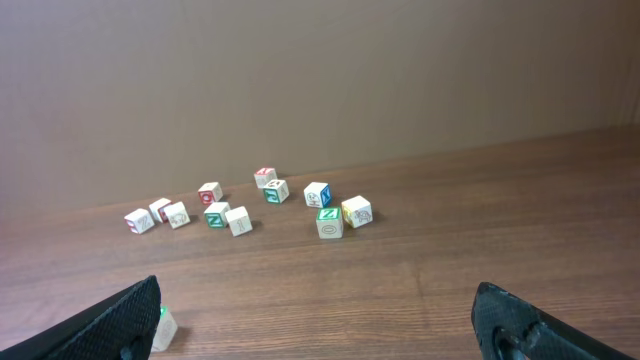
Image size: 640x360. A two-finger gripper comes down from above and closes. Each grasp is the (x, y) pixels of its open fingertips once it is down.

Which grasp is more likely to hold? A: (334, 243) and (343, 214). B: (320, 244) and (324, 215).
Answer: B

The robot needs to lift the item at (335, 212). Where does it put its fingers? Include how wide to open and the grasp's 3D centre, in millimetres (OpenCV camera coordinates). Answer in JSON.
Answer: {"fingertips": [[313, 234], [349, 230]], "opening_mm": 50, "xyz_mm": [20, 72, 438]}

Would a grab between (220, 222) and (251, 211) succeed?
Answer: No

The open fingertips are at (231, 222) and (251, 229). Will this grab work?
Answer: Yes

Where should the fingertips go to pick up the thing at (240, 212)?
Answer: [[224, 232], [256, 220]]

